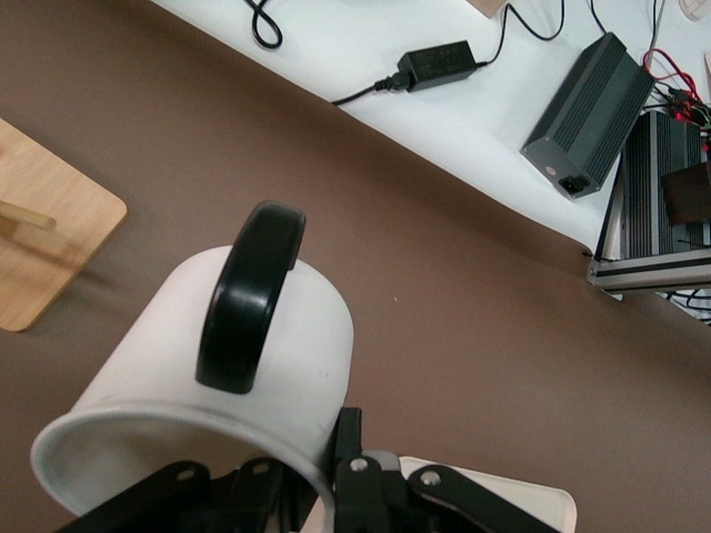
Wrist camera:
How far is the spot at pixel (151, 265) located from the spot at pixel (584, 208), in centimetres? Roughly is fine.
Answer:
63 centimetres
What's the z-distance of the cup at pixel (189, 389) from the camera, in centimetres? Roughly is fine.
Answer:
12 centimetres
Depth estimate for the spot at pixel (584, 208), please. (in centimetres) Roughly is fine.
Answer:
69 centimetres
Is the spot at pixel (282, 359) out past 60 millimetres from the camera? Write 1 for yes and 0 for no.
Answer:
1
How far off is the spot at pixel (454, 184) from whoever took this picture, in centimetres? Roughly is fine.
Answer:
60 centimetres
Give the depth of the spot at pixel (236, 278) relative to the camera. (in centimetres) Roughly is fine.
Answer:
11 centimetres
